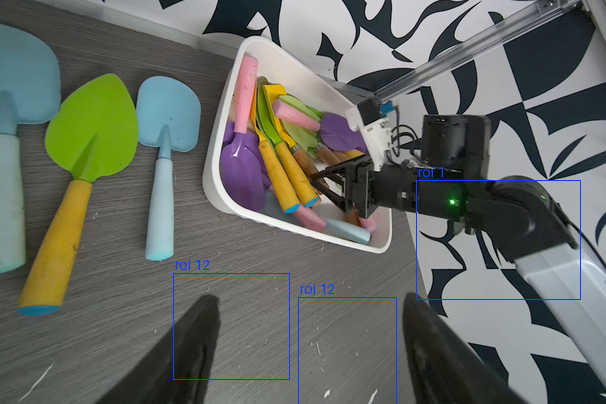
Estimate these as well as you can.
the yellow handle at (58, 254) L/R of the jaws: left
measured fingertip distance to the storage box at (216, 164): 8 inches
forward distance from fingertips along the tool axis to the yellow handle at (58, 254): 4 inches
